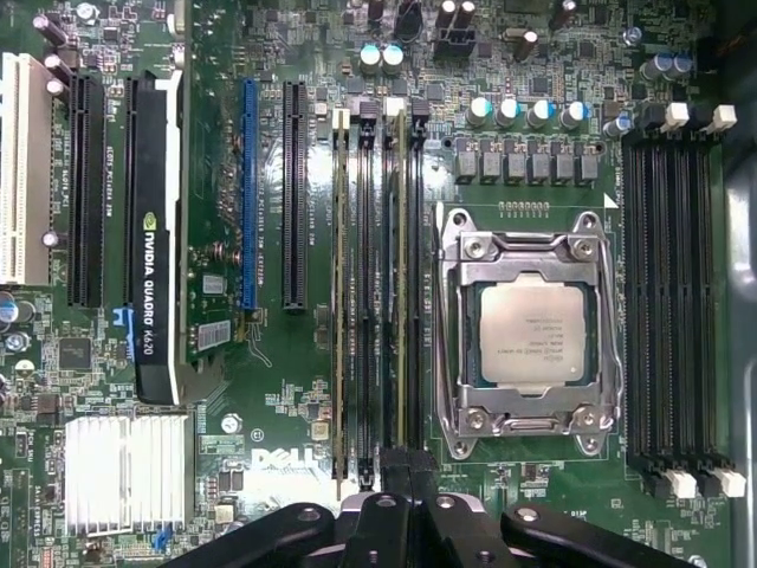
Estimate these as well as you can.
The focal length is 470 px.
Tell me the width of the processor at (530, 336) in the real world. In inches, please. 1.7
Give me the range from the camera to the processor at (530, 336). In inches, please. 7.4
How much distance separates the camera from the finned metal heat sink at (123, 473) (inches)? 6.8
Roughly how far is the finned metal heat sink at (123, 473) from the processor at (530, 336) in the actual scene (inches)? 6.5
